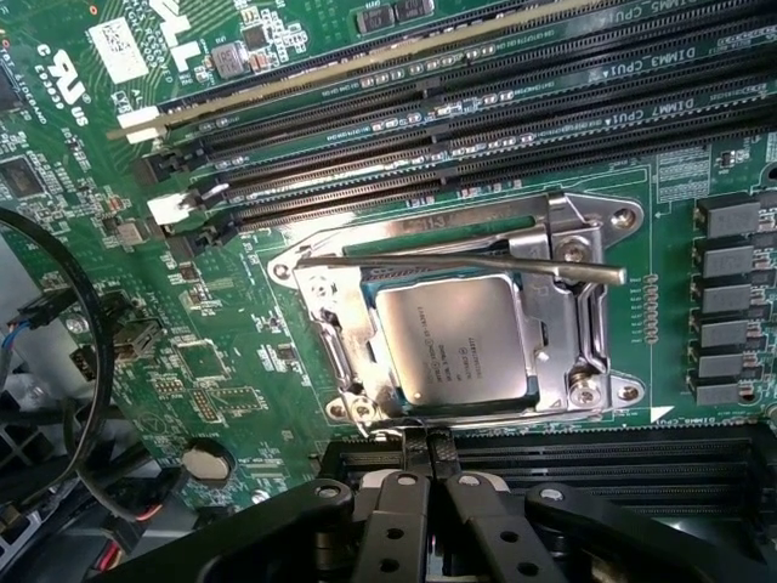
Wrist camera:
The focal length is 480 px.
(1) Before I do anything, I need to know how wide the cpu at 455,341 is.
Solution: 4.2 centimeters
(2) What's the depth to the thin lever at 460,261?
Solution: 12.6 centimeters
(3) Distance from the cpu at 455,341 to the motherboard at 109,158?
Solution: 11.3 centimeters
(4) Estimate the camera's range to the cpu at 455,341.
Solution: 13.6 centimeters
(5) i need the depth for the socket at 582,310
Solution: 12.7 centimeters
